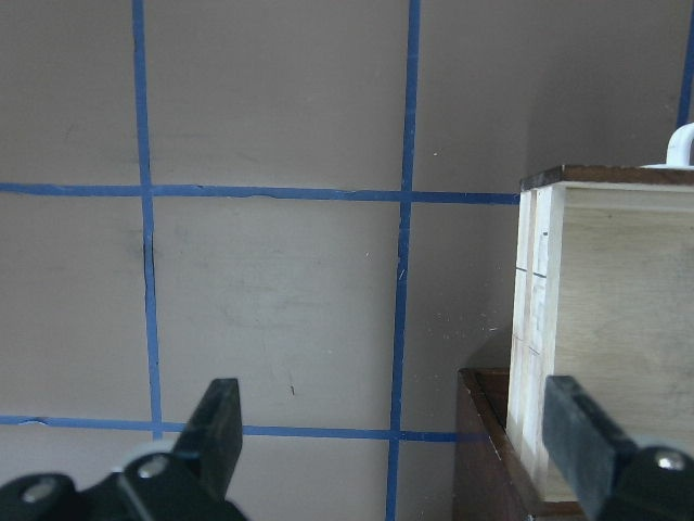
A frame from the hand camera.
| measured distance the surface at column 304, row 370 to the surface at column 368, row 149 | 22.1 cm |
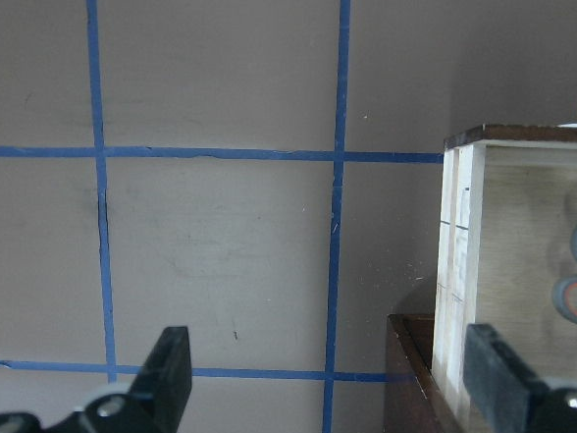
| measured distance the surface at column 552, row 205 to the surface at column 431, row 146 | 13.5 cm |
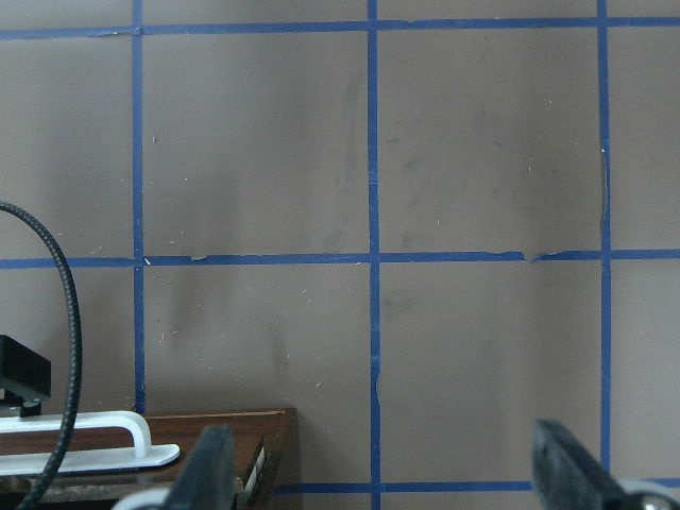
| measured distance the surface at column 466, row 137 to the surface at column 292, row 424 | 34.7 cm |
